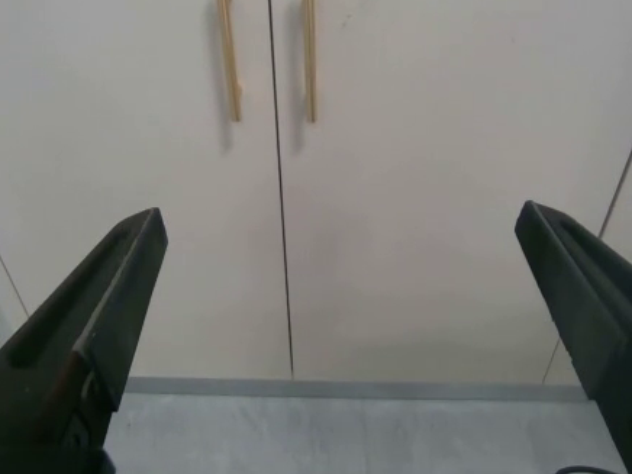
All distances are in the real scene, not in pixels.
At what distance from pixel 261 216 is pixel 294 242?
0.053 m

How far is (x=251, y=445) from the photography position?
0.758 metres

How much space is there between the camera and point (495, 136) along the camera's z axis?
506 millimetres

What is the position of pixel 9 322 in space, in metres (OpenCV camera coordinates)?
(-0.437, 0.122, 0.667)

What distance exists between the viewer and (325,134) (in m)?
0.508

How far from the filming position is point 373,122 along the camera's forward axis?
500 millimetres

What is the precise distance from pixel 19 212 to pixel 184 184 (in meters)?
0.213

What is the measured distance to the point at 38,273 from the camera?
61.9cm

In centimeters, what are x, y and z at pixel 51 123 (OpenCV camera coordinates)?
(-28.4, -12.2, 50.7)

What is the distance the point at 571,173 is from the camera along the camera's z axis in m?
0.528

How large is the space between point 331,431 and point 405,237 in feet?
1.254

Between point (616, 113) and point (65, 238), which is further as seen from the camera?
point (65, 238)

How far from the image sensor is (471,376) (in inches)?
28.10

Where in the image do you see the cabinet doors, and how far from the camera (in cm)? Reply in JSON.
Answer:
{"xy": [428, 193], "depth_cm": 54.5}

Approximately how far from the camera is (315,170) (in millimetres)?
531

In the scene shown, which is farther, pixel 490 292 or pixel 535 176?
pixel 490 292

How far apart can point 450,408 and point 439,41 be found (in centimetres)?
59.4

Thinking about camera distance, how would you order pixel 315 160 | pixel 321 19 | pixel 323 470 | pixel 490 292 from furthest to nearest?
pixel 323 470
pixel 490 292
pixel 315 160
pixel 321 19
